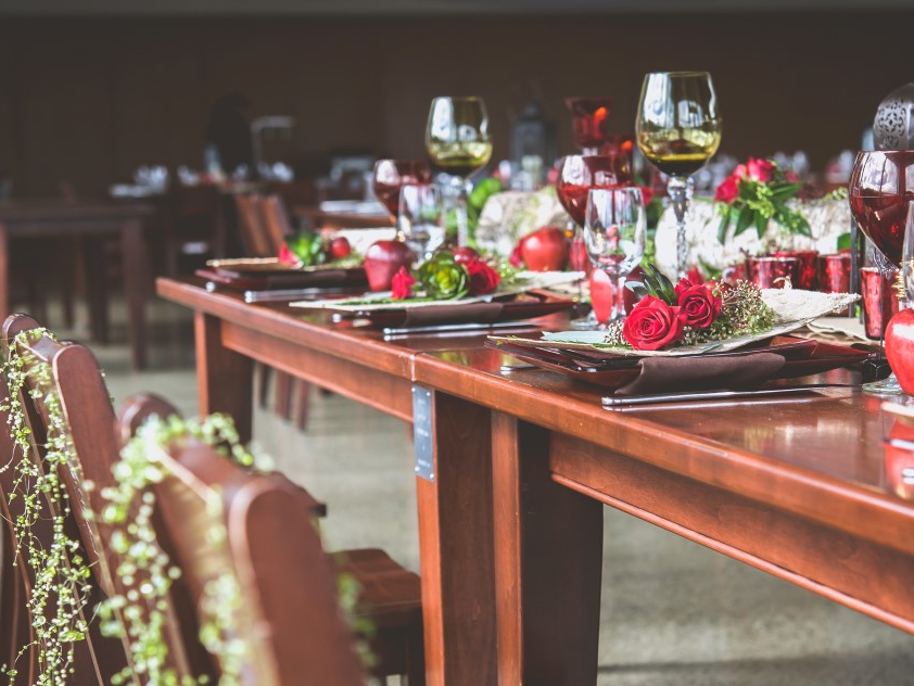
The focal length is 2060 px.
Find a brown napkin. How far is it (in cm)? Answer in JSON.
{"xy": [702, 372], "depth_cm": 159.0}
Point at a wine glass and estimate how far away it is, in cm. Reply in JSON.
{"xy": [891, 206], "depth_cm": 163.1}
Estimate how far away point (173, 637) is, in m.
1.224
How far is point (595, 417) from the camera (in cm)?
154.2
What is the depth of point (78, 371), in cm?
134.7
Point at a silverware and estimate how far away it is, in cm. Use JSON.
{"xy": [718, 395], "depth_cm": 158.4}
